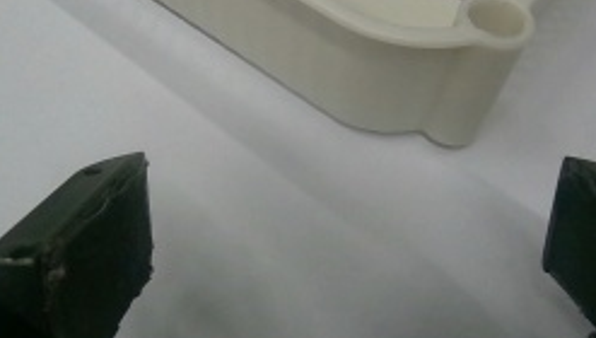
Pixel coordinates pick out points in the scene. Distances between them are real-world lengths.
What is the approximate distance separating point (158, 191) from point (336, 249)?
1.84 inches

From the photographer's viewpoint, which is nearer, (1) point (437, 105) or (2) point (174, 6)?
(1) point (437, 105)

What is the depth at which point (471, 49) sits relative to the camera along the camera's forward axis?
116 mm

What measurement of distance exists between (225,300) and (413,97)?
0.221 feet

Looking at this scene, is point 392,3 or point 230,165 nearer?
point 230,165

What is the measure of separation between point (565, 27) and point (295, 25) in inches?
4.12

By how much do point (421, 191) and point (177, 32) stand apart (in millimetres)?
89

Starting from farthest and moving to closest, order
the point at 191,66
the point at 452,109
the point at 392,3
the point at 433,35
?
the point at 392,3, the point at 191,66, the point at 452,109, the point at 433,35

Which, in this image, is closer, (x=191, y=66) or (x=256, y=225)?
(x=256, y=225)

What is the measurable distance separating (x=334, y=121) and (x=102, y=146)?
0.06m

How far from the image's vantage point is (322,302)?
0.392ft

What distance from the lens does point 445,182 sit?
0.458 feet

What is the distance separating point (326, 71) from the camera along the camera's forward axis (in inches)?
5.32

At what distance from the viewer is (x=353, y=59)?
125mm

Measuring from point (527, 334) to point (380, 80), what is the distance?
0.07 meters

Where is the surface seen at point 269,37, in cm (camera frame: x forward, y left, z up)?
(14.1, 0.8, 3.5)

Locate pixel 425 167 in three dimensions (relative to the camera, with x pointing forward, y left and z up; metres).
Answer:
(0.142, -0.035, 0.000)

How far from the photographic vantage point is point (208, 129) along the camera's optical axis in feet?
0.47

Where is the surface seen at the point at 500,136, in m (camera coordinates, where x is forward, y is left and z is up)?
(0.149, -0.058, 0.009)

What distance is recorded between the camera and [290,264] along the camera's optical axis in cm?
12.4

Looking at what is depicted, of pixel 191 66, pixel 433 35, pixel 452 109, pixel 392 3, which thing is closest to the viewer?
pixel 433 35

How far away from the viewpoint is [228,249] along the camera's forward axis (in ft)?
0.41

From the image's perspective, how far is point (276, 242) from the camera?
127mm
